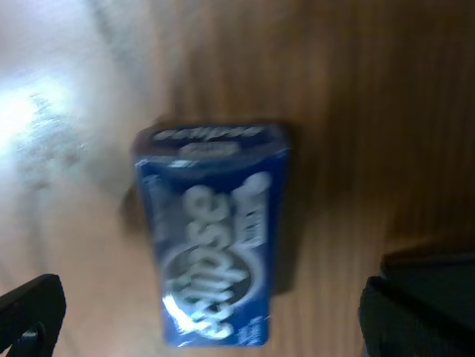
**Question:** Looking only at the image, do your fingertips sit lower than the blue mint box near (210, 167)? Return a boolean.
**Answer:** true

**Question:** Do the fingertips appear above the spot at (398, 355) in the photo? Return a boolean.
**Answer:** true

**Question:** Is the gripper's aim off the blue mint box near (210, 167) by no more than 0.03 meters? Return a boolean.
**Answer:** false

